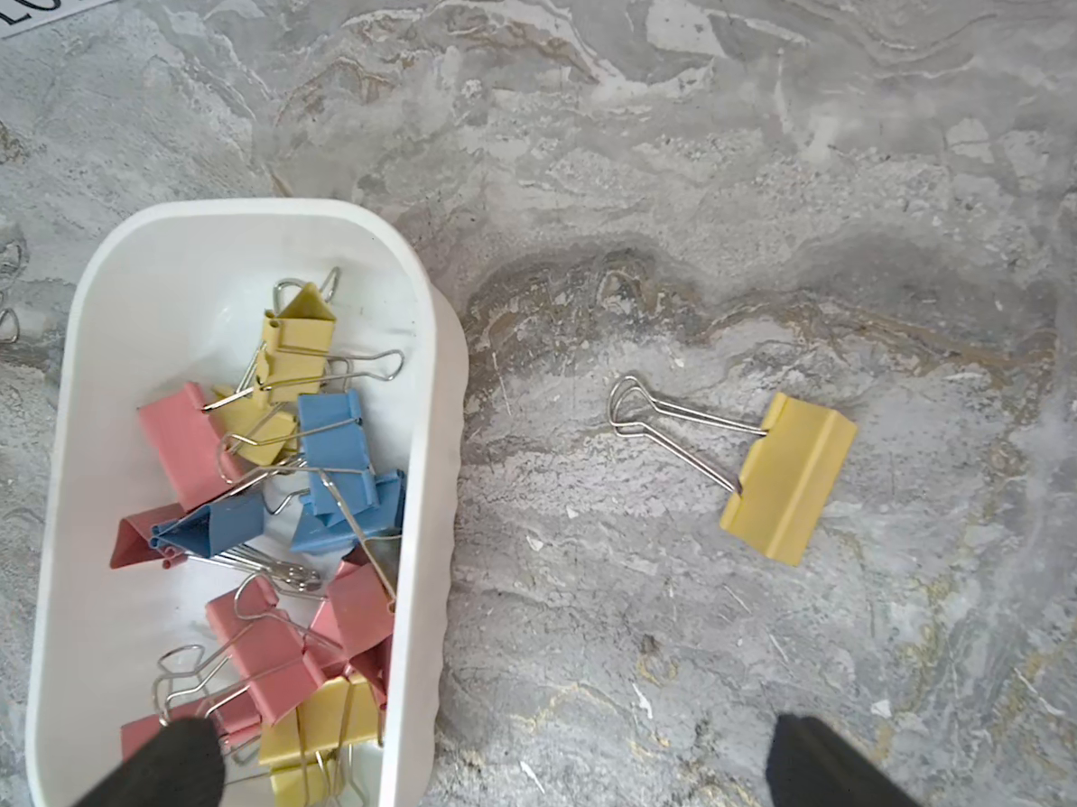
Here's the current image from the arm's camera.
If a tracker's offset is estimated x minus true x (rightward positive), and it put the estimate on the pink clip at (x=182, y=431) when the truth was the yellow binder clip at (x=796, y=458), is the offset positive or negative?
negative
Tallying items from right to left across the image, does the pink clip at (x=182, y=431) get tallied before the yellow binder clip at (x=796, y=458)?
no
